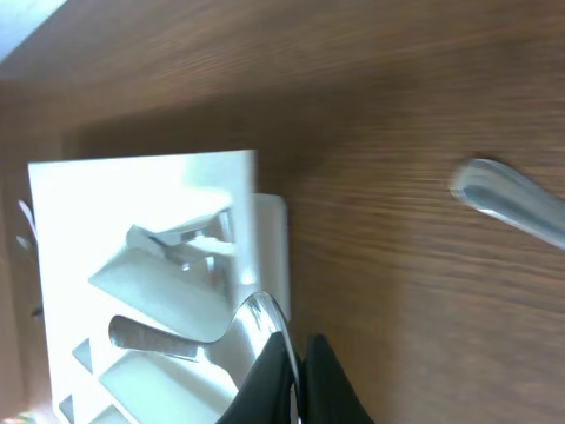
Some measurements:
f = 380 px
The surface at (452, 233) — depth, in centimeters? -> 16.1cm
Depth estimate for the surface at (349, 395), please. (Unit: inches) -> 2.5in
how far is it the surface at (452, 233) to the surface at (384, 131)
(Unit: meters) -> 0.057m
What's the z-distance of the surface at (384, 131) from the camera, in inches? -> 7.1in
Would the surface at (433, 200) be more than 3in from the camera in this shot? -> Yes
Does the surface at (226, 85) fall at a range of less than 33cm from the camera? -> Yes
